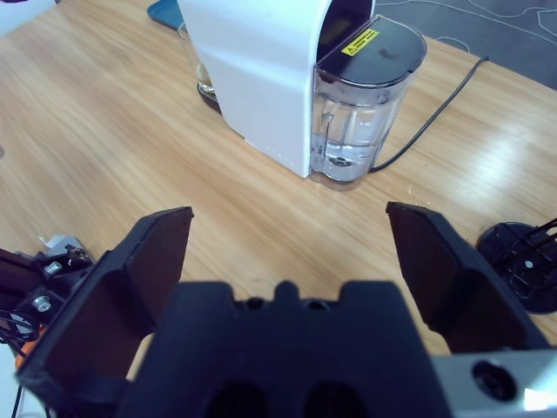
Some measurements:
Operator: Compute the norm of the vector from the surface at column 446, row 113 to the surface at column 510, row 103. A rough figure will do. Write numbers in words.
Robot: Eleven centimetres
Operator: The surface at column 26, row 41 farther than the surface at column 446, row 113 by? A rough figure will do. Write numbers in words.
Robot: Eighteen centimetres
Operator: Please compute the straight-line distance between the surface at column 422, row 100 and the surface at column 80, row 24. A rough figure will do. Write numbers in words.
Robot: Eighty centimetres
